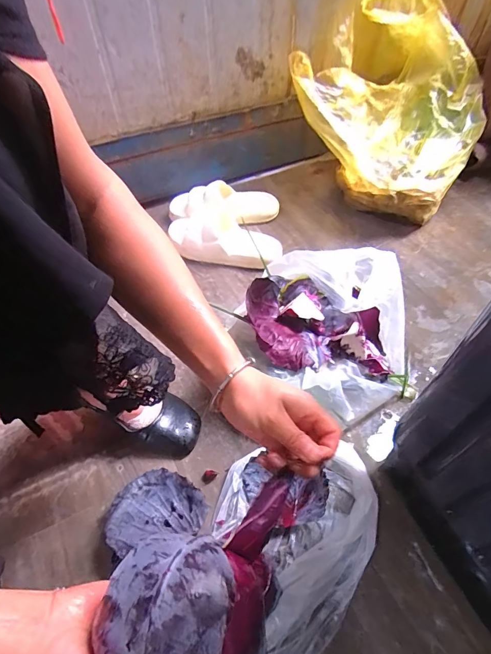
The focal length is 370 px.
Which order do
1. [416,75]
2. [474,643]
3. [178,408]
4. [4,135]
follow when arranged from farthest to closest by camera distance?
[416,75]
[178,408]
[474,643]
[4,135]

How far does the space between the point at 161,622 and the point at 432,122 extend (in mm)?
1034

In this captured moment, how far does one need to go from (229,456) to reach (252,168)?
702mm

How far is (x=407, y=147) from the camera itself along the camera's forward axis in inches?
33.89

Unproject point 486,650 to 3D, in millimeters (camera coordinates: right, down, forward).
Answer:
(271, 365, 353)

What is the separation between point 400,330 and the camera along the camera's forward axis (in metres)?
0.591

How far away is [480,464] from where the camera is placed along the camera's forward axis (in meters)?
0.283

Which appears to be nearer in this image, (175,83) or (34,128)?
(34,128)

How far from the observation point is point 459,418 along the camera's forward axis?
291 millimetres

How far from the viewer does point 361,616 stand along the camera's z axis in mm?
385

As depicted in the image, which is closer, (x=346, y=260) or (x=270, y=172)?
(x=346, y=260)

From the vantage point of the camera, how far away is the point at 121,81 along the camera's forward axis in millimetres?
741

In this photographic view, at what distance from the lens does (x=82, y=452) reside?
0.543m

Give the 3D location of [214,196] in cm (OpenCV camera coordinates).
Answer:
(-6.4, -27.8, 85.6)

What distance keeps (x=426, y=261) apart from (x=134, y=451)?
0.686 m

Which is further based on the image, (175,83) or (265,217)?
(265,217)

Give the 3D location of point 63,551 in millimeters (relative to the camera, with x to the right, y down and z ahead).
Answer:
(-236, 295, 456)

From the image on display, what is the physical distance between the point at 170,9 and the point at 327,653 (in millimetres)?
964

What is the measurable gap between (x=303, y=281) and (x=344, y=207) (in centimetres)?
37.6

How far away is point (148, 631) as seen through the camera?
0.212 metres

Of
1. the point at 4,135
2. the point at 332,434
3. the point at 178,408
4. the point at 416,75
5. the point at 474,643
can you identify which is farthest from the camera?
the point at 416,75

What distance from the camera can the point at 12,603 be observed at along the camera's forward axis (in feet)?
0.847

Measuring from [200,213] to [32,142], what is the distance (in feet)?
2.034
